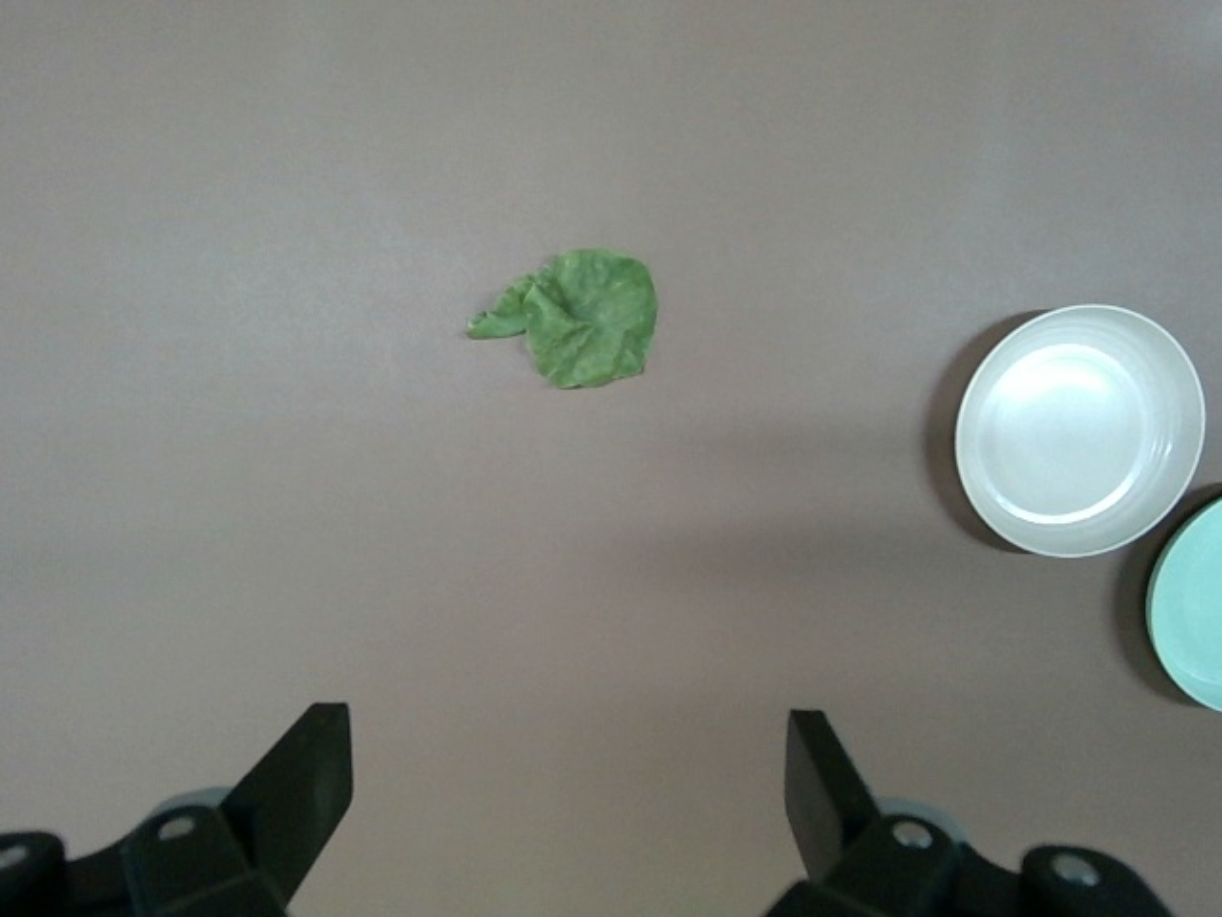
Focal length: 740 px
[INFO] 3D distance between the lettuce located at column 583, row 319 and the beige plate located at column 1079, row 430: 405 mm
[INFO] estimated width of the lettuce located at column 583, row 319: 111 mm
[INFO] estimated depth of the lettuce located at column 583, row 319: 561 mm
